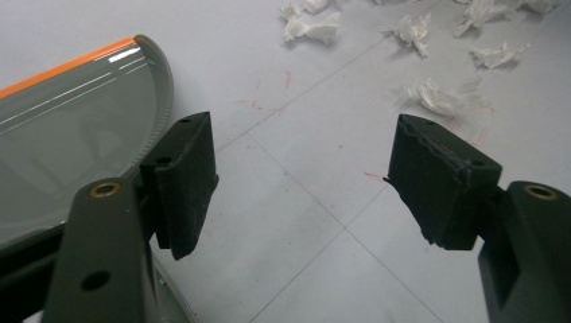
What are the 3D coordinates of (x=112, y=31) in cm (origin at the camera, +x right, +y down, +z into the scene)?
(-15.3, -11.5, 25.6)

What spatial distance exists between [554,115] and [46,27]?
16.86 inches

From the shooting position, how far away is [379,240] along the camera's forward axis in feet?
0.56

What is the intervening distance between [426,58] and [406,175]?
199mm

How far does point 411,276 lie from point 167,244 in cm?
13.5

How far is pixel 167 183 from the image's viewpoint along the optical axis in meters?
0.08

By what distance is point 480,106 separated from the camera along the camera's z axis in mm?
228

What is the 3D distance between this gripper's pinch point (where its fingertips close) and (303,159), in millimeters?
90

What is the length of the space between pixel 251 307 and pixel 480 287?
0.12 m

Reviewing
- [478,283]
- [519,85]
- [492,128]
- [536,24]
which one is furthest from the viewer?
[536,24]

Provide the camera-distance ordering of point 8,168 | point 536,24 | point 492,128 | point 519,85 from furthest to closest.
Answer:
point 536,24 > point 519,85 > point 492,128 > point 8,168

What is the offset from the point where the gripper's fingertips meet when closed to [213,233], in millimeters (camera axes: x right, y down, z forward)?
(-47, 46, 61)

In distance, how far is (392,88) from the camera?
235mm

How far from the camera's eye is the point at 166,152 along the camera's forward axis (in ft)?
0.27

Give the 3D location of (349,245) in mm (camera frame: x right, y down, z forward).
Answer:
(37, 48, 169)

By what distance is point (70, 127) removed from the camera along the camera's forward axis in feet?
0.66

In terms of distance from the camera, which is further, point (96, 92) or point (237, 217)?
point (96, 92)

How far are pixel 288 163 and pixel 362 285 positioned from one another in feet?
0.28

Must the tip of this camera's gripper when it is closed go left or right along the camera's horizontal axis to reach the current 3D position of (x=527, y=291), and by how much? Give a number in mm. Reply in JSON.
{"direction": "right", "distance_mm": 40}

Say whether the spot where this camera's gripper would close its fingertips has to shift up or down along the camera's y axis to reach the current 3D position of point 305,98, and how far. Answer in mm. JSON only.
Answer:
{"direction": "up", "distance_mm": 44}

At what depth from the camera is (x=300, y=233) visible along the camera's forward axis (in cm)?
17.1

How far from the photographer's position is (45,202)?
0.569 feet

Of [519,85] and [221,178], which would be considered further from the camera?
[519,85]

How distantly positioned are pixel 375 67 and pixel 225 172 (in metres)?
0.15

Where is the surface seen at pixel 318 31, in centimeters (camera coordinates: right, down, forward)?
(2.9, -11.5, 25.8)

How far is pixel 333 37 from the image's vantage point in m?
0.26

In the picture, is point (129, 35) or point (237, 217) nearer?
point (237, 217)
